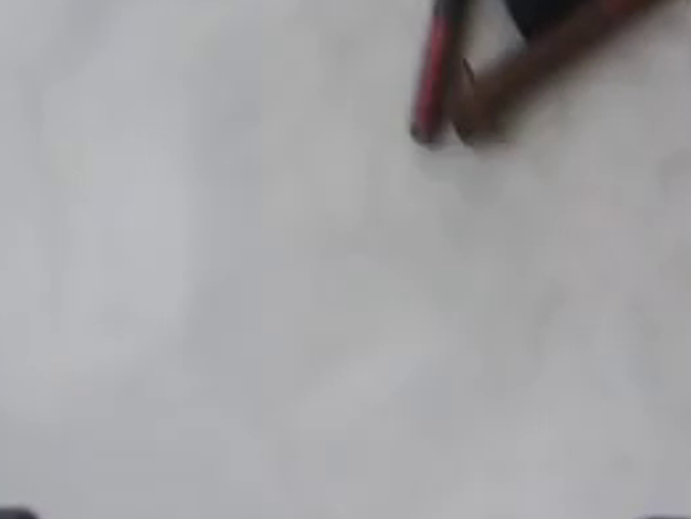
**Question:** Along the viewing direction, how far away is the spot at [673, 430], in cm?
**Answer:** Around 29.7 cm.

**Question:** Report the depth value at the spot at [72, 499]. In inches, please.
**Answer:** 14.1 in from the camera.

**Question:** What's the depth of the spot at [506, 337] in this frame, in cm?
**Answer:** Around 31.6 cm.

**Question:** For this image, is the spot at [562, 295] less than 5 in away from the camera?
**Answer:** No

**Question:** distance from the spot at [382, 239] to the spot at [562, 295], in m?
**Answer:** 0.050 m

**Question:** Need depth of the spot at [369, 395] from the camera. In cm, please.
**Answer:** Estimated at 32.9 cm.

